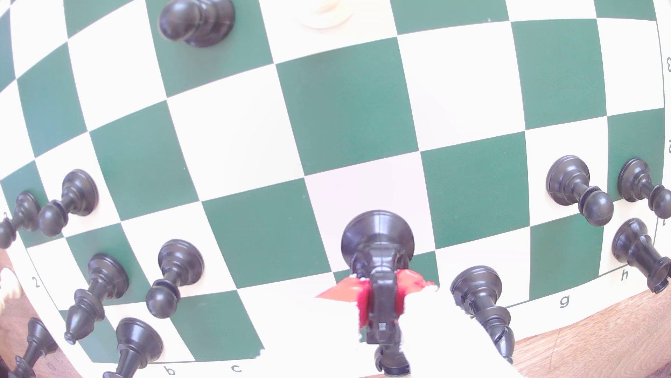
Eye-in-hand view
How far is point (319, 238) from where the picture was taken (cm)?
roughly 14.3 centimetres

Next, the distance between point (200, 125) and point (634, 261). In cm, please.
roughly 16.9 centimetres

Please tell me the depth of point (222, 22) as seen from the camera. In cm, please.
roughly 11.2 centimetres

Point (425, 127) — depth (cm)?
roughly 12.9 centimetres

